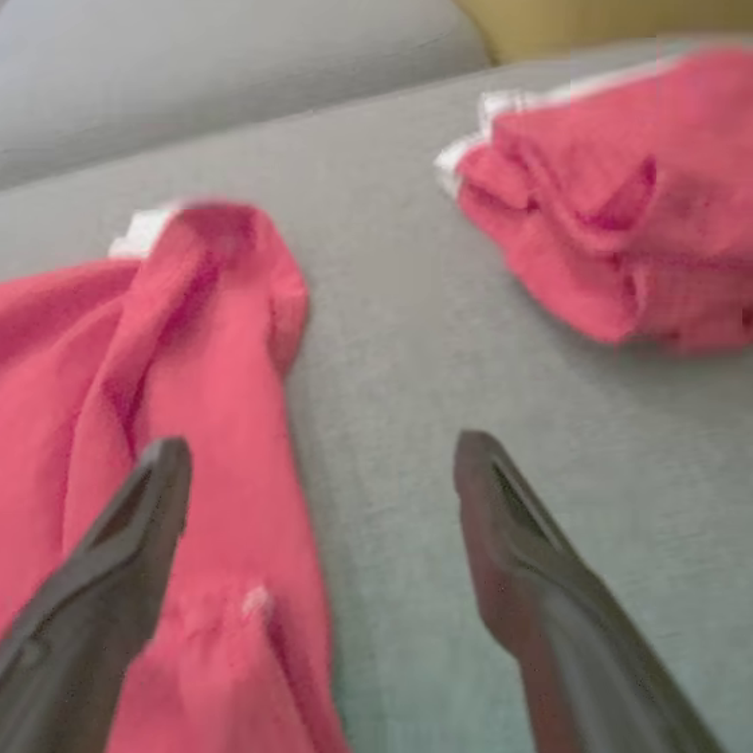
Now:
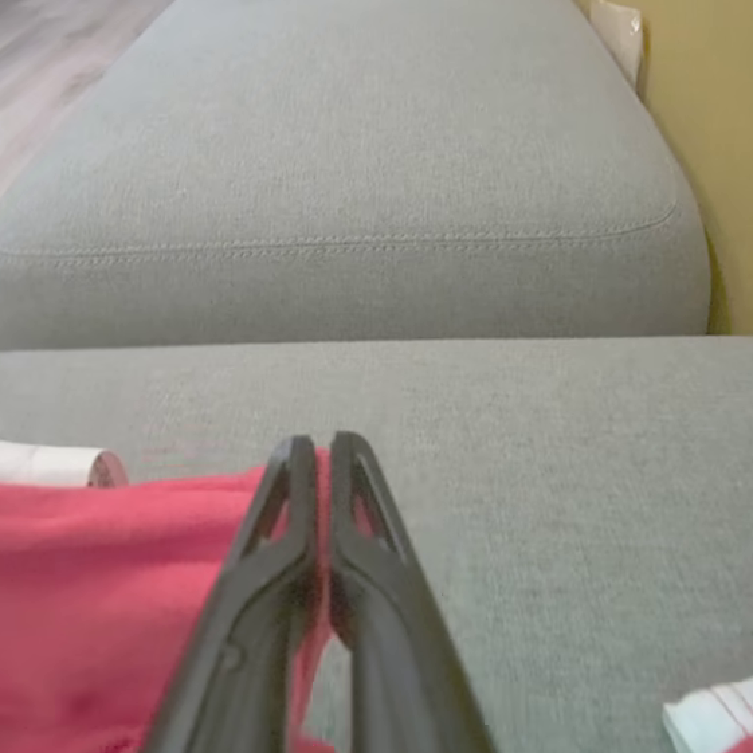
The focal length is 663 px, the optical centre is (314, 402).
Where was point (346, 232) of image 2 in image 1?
[216, 86]
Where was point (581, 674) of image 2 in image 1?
[396, 181]
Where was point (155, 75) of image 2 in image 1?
[28, 23]
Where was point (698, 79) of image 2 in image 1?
out of view
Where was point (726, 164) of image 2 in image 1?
out of view
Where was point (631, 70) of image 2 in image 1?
out of view
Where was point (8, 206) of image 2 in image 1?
out of view
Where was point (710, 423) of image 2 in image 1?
[470, 91]
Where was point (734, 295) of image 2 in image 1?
hidden
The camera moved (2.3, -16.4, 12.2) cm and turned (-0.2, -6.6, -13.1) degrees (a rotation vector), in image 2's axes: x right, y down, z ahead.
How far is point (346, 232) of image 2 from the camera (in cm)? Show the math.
Match in image 1: (216, 86)
Lens distortion: small
With the camera's turn undone = (216, 86) rotated by (0.2, 6.6, 13.1) degrees = (366, 79)
Shift in y = 79 - 232 = -153 px
Pixels from centre = 79 - 402 = -323 px
Depth = (focal length · move down - pixels from centre · move ahead) / shift = (663 · (-16.4) - (-323) · 12.2) / (-153) = (-10873.2 - (-3940.6)) / (-153) = -6932.6 / (-153) = 45.3 cm
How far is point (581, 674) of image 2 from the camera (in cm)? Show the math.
Match in image 1: (396, 181)
Lens distortion: small
With the camera's turn undone = (396, 181) rotated by (0.2, 6.6, 13.1) degrees = (525, 207)
Shift in y = 207 - 674 = -467 px
Pixels from centre = 207 - 402 = -195 px
Depth = (focal length · move down - pixels from centre · move ahead) / shift = (663 · (-16.4) - (-195) · 12.2) / (-467) = (-10873.2 - (-2379)) / (-467) = -8494.2 / (-467) = 18.2 cm
